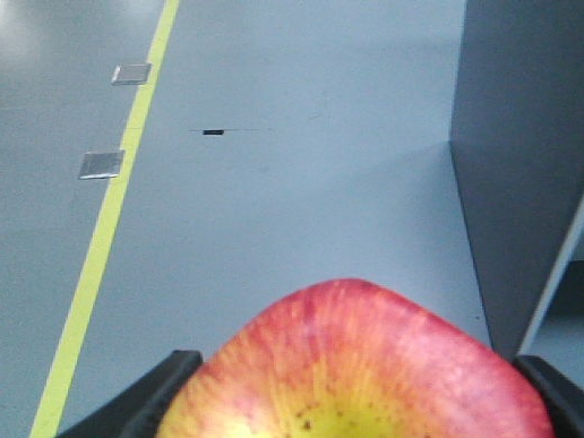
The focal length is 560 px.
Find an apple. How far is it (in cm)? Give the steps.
Pixel: (351, 419)
Edge pixels: (168, 411), (544, 411)
Size in pixels = 544 − 168 = 376 px
True size ≈ 6.9 cm
Depth = focal length × true size ÷ size in pixels = 560 × 6.9 ÷ 376 = 10.3 cm
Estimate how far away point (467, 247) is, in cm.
147.1
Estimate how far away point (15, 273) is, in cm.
147.9
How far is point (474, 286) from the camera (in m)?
1.398
